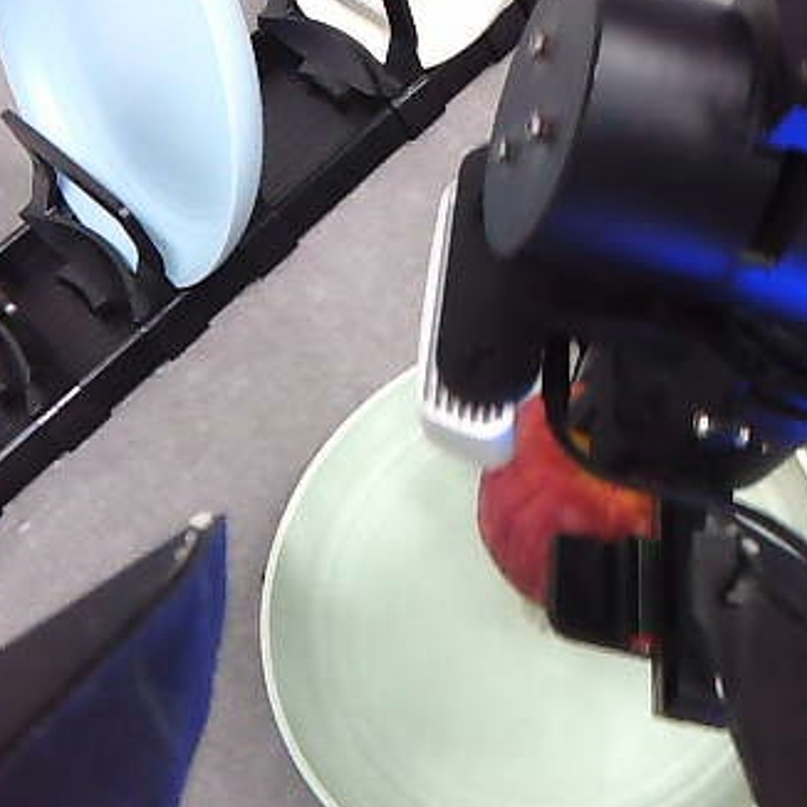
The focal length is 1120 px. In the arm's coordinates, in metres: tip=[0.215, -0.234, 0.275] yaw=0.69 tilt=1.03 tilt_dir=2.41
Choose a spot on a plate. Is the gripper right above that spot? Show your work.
Plate: pixel (125, 48)
Where the gripper would land: below the image
Gap right in the image ≈ -0.191 m
Gap up in the image ≈ 0.336 m
Image right, in the arm's axes = (cos(yaw), sin(yaw)) = (cos(0.69), sin(0.69)) = (0.771, 0.637)
Image up, in the arm's axes = (-sin(yaw), cos(yaw)) = (-0.637, 0.771)
Move = gap right * image right + gap up * image up = -0.191 * (0.771, 0.637) + 0.336 * (-0.637, 0.771) = (-0.361, 0.137) m
Target = tip + move = (0.215, -0.234) + (-0.361, 0.137) = (-0.146, -0.097) m
Distance to move = sqrt((-0.361)^2 + 0.137^2) = 0.386 m
Lined up (within 0.02 m)? 0.386 >= 0.02, so no
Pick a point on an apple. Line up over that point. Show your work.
Apple: pixel (535, 496)
Where the gripper would land: below the image
Gap right in the image ≈ -0.023 m
Gap up in the image ≈ 0.107 m
Image right, in the arm's axes = (cos(yaw), sin(yaw)) = (cos(0.69), sin(0.69)) = (0.771, 0.637)
Image up, in the arm's axes = (-sin(yaw), cos(yaw)) = (-0.637, 0.771)
Move = gap right * image right + gap up * image up = -0.023 * (0.771, 0.637) + 0.107 * (-0.637, 0.771) = (-0.086, 0.068) m
Target = tip + move = (0.215, -0.234) + (-0.086, 0.068) = (0.129, -0.166) m
Distance to move = sqrt((-0.086)^2 + 0.068^2) = 0.110 m
Lined up before moving (within 0.02 m)? 0.110 >= 0.02, so no
